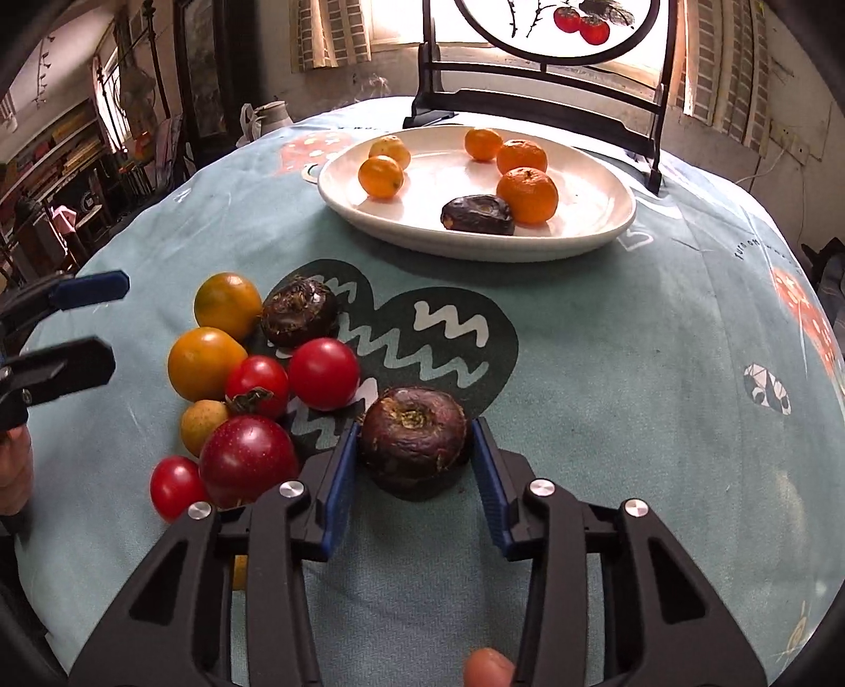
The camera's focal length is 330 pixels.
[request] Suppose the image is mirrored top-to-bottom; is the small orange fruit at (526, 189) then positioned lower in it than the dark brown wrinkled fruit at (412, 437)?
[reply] yes
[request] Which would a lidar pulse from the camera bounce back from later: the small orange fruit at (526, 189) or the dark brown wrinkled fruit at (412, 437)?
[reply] the small orange fruit
